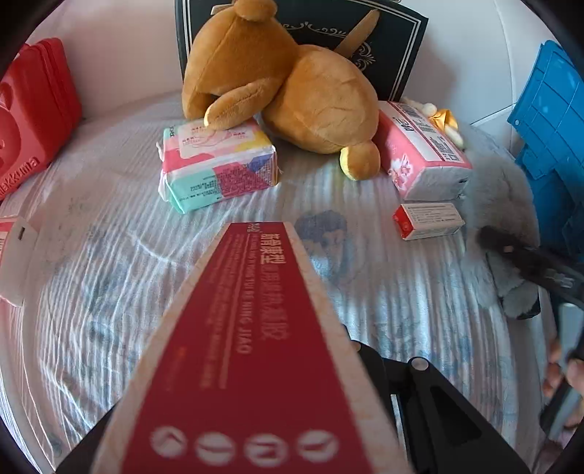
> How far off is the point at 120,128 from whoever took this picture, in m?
approx. 0.243 metres
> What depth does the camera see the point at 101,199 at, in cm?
approx. 17.9 centimetres
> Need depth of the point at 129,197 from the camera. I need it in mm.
approx. 185 millimetres
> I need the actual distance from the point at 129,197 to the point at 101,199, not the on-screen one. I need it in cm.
approx. 4.4 centimetres
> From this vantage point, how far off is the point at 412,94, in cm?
approx. 34.3 centimetres
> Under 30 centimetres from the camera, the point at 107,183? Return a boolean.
true
